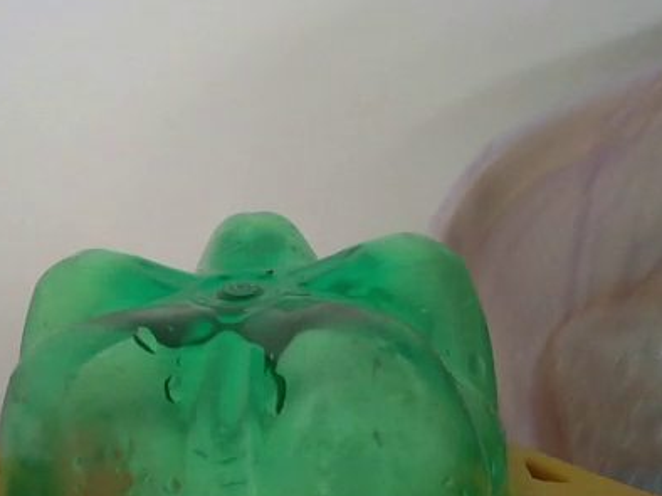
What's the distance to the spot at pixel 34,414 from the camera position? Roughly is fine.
63 millimeters

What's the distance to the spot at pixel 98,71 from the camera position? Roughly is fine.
420 millimeters

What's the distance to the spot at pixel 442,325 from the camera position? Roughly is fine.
77 millimeters

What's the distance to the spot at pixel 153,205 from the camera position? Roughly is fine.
514 millimeters

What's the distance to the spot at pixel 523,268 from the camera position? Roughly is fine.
259 millimeters

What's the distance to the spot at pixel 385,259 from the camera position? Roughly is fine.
85 millimeters

